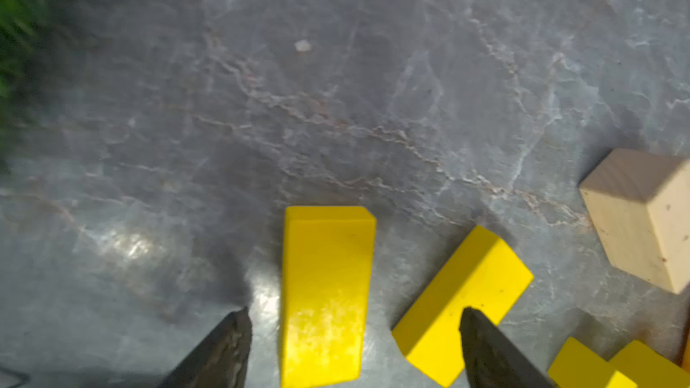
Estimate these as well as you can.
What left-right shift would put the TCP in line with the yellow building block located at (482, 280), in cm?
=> 5.6 cm right
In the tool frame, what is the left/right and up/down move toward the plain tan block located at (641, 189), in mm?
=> 128 mm right, 23 mm up
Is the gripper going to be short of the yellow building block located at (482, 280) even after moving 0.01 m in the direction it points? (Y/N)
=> Y
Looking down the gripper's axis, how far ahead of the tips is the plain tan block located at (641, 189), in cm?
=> around 4.5 cm
